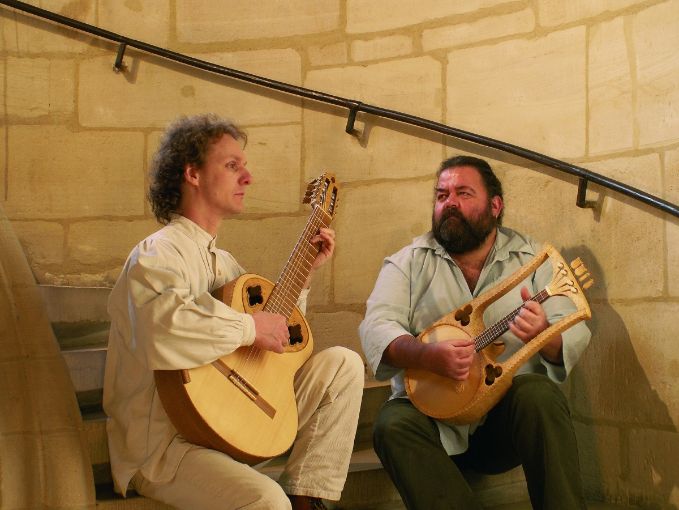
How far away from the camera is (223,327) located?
1.57 meters

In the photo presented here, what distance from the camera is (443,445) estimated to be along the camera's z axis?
2047mm

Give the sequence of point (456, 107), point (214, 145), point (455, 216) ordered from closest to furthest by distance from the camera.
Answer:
point (214, 145)
point (455, 216)
point (456, 107)

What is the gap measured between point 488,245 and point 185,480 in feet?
5.21

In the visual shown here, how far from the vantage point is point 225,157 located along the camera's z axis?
205 centimetres

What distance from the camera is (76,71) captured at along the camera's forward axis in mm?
3262

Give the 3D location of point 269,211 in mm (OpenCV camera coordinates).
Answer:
(-390, -245, 3225)

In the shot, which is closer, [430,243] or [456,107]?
[430,243]

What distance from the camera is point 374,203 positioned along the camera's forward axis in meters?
3.14

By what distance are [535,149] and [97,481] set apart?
2345mm

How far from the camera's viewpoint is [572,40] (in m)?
2.75

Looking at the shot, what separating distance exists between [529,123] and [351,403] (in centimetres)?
172

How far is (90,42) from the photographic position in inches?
129

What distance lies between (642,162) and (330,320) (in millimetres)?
1676

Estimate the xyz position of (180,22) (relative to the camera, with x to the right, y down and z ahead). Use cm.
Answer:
(-92, -134, 333)

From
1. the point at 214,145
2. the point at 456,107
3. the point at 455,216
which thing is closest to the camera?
the point at 214,145

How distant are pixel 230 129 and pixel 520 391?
4.55 feet

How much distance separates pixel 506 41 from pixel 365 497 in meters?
2.25

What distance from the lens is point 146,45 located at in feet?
10.1

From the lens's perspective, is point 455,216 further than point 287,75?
No

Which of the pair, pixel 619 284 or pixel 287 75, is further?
pixel 287 75

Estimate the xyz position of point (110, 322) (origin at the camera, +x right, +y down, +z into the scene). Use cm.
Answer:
(-108, 32, 272)

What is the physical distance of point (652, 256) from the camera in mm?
2438
